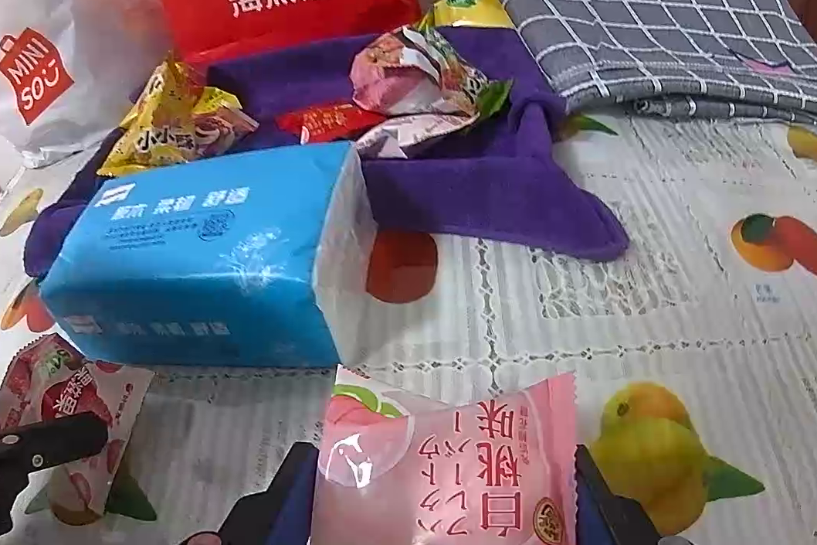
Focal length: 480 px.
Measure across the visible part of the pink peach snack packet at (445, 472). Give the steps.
Physical span: about 5.9 cm
Edge pixels: (318, 466), (574, 479)
Span in pixels = sqrt((574 - 318)^2 + (479 - 466)^2) = 256 px
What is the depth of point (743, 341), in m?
0.19
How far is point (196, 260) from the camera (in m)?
0.16
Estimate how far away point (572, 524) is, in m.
0.10
